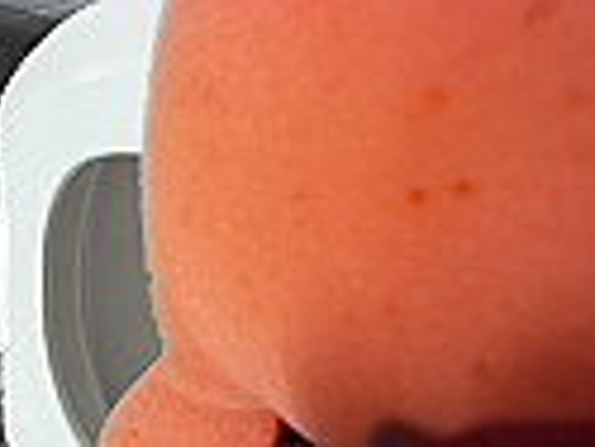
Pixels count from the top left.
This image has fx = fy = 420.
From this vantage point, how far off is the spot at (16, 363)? I'd estimate 13.1 in.
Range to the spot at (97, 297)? 14.1 in.
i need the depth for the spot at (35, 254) Approximately 12.4 in.
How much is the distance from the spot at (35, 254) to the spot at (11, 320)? I'd say 2.7 in.
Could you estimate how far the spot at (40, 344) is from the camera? Its depth is about 12.4 in.
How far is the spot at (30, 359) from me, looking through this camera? It's 12.7 in away.
